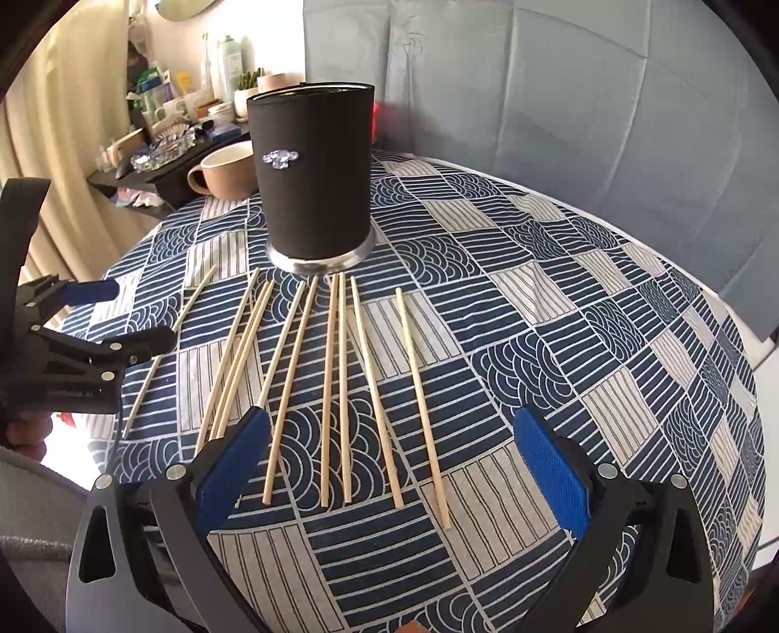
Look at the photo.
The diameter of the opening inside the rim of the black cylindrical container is 10 cm.
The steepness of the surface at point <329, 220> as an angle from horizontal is 90 deg.
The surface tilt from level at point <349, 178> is 89 deg.
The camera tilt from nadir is 40 deg.
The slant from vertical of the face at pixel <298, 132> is 2 deg.
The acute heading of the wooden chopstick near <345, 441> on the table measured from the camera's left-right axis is 84 deg.
